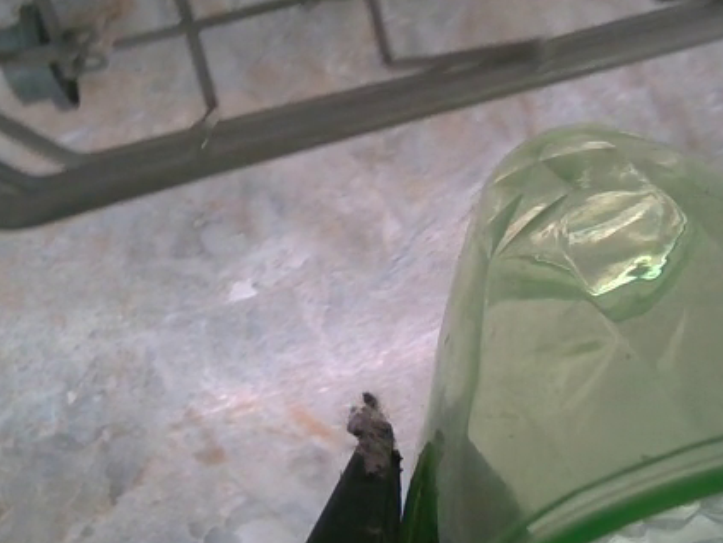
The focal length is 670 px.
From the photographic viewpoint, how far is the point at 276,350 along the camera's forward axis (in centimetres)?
28.7

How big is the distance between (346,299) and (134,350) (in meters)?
0.087

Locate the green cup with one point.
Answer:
(667, 361)

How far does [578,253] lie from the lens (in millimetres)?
237

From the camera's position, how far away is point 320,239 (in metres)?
0.278

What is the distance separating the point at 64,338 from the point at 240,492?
0.323 feet

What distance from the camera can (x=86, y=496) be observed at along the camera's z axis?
288 mm

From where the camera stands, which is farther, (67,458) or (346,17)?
(67,458)

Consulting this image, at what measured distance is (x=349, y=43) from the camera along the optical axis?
259 millimetres

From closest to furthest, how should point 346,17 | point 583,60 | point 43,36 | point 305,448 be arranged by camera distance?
point 43,36 < point 346,17 < point 583,60 < point 305,448

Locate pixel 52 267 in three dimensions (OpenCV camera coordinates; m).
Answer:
(-0.117, -0.002, 0.262)

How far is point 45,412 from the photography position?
0.906 feet

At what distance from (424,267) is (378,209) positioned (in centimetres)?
3.3

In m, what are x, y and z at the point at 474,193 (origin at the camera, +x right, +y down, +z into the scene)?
(0.049, -0.034, 0.284)

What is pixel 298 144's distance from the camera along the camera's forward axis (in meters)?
0.266

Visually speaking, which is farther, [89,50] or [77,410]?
[77,410]

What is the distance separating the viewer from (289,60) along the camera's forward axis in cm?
25.7

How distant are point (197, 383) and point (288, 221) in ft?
0.252
